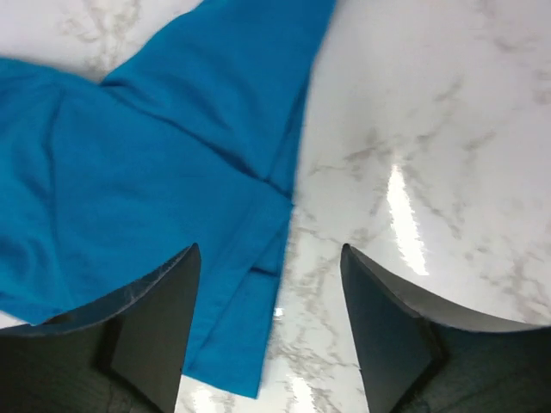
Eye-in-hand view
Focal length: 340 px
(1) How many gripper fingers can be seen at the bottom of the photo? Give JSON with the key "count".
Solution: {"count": 2}
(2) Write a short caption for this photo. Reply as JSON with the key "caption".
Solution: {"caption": "A folded blue cloth on a marbled surface, seen between two dark gripper fingers"}
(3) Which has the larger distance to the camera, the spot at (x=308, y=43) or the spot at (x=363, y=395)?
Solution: The spot at (x=363, y=395)
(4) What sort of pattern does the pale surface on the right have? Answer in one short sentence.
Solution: It has a marble-like pattern of greyish-brown veins on white.
